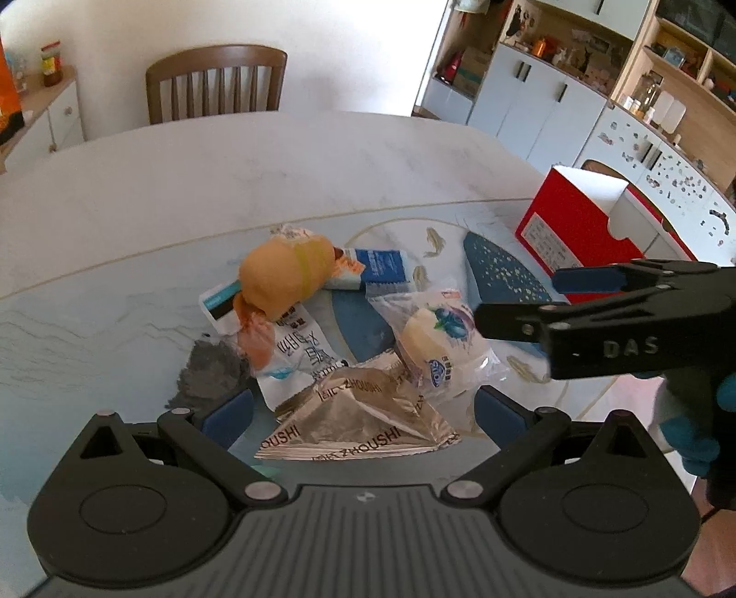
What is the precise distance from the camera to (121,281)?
0.773ft

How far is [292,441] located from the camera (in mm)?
159

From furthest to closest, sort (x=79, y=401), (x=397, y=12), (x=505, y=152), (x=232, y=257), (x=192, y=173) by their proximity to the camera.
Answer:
(x=397, y=12)
(x=505, y=152)
(x=192, y=173)
(x=232, y=257)
(x=79, y=401)

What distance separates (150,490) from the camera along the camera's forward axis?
5.1 centimetres

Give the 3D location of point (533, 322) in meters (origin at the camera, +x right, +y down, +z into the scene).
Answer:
(0.072, 0.006, 0.135)

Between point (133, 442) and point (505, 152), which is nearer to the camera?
point (133, 442)

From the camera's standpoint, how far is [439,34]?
86.05 inches

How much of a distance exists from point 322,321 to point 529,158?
2346mm

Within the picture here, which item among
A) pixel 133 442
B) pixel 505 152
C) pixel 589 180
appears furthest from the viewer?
pixel 505 152

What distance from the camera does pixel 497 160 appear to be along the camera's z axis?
0.56 metres

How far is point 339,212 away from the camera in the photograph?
1.141 feet

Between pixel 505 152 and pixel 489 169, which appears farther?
pixel 505 152

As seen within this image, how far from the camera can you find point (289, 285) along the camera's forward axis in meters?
0.22

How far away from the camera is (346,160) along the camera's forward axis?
423mm

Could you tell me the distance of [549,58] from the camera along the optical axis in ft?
5.64

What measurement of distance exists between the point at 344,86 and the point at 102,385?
4.092 feet

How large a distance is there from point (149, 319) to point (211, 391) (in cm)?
9.2

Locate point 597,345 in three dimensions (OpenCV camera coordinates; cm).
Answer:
(7.9, 1.3, 9.7)

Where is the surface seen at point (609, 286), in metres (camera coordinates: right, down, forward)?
(0.165, -0.014, 0.190)

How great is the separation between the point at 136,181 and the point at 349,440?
36.9 cm

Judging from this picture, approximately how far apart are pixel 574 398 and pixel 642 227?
0.39 metres

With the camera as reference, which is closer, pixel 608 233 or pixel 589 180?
pixel 608 233

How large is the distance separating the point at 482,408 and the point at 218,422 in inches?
3.83
